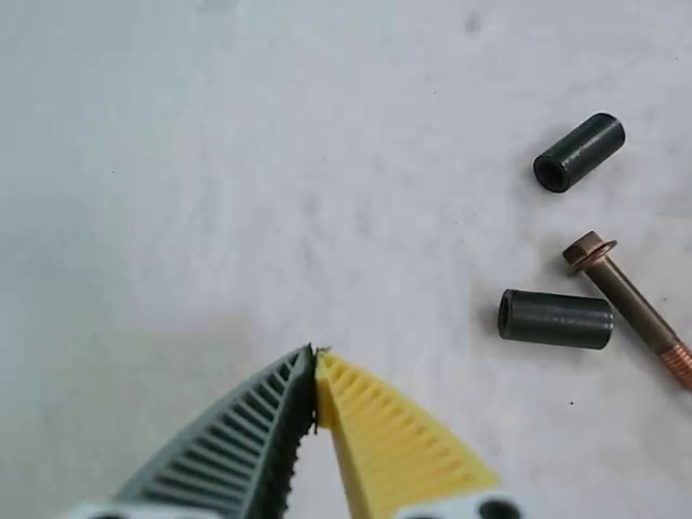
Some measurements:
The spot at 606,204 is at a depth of 0.190 meters.
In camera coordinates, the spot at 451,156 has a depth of 0.204 meters.
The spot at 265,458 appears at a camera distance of 0.089 meters.
